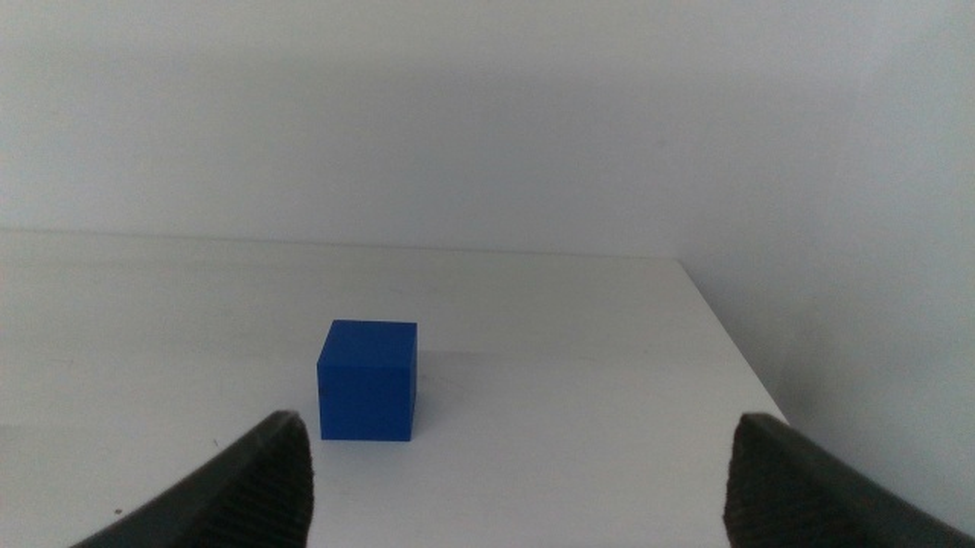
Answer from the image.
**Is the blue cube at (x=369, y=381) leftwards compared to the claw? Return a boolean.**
true

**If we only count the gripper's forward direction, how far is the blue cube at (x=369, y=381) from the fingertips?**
0.230 meters

